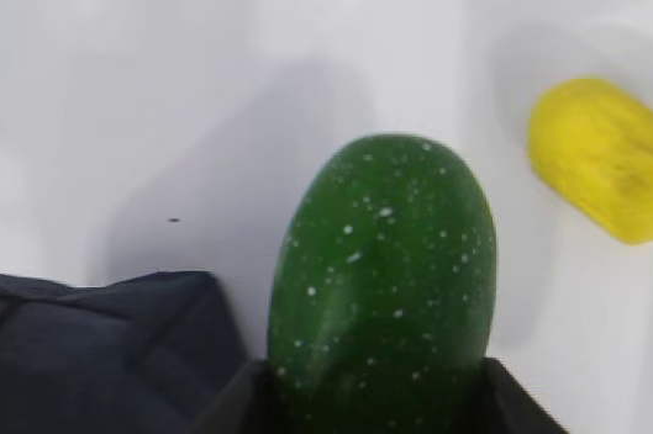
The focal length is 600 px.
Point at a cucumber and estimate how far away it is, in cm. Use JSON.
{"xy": [385, 292], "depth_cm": 9.6}
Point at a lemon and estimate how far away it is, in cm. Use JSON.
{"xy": [610, 154], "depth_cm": 20.8}
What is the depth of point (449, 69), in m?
0.270
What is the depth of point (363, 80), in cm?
28.4
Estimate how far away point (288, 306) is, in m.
0.105
